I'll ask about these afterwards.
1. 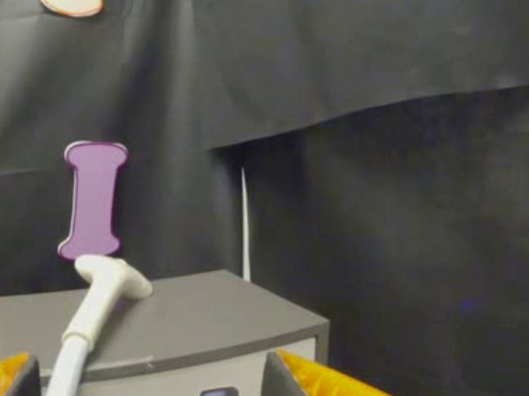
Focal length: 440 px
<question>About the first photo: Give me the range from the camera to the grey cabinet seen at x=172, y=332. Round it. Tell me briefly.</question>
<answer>Around 18 inches.</answer>
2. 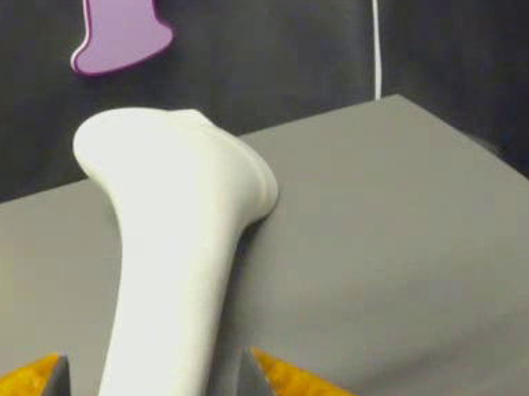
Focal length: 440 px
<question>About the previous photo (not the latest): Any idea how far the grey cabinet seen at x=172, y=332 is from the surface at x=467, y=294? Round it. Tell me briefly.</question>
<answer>Straight line: 15 inches.</answer>
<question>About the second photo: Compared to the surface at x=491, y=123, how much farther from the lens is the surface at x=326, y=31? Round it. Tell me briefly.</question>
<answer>My estimate is 5 inches.</answer>
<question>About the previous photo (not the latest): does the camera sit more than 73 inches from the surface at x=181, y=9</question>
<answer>No.</answer>
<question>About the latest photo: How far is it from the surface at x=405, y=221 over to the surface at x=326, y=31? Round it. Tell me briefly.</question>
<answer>roughly 18 inches</answer>
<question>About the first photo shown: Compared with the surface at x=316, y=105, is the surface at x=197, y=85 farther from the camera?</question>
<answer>Yes.</answer>
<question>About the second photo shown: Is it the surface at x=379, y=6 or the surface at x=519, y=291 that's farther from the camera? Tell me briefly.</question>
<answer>The surface at x=379, y=6, by depth.</answer>
